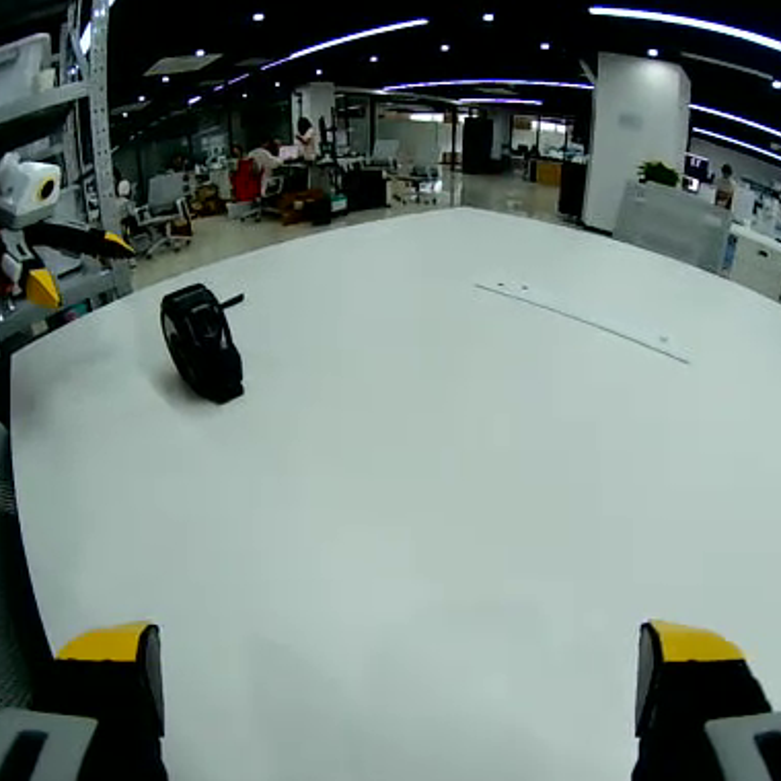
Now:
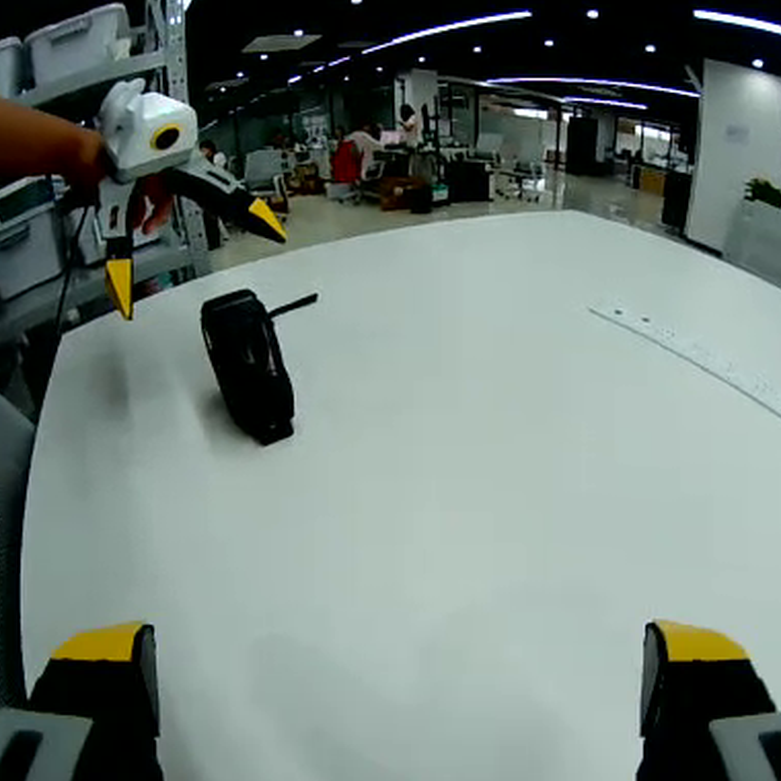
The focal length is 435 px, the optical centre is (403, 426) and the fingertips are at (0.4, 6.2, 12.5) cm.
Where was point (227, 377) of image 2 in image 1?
[184, 361]
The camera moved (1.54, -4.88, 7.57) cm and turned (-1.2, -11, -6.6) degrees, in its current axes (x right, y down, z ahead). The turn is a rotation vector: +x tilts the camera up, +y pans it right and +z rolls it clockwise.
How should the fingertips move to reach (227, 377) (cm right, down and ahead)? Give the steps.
Same point in image 1: (184, 361)
Lens distortion: too large to triangulate
Depth: about 27.9 cm
Right of the camera: about -12.0 cm
Down from the camera: about -3.4 cm
From the fingertips = (right, down, depth) - fingertips = (-12.0, -3.4, 27.9) - (0.4, 6.2, 12.5) = (-12.4, -9.6, 15.4) cm
Between the fingers? no
